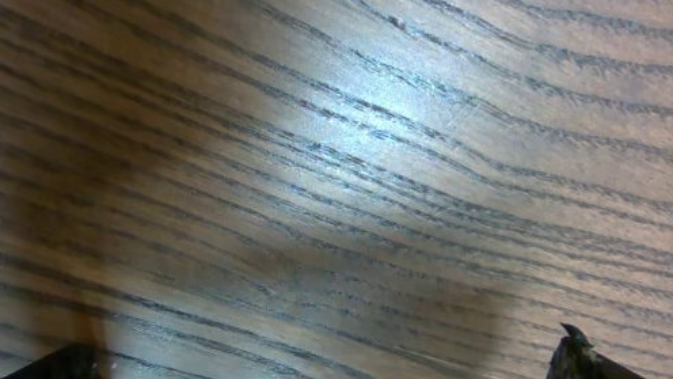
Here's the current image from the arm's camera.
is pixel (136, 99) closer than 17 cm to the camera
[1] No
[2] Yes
2
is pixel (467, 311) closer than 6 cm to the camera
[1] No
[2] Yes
1
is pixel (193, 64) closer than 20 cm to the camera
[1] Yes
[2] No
1
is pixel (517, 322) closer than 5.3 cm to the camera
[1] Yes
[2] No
2
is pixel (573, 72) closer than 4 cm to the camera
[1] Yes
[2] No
2
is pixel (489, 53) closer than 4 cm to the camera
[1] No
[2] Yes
1
